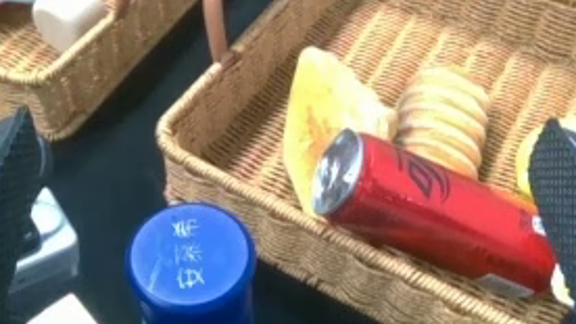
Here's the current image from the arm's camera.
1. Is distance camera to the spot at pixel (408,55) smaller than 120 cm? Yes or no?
Yes.
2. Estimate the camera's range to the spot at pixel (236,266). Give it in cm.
25.3 cm.
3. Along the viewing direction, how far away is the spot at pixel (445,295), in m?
0.374 m.
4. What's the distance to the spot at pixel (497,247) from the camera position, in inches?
15.7 in.
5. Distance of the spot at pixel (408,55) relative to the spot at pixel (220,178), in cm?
24.2 cm.
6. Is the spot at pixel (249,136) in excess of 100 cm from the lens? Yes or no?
No.
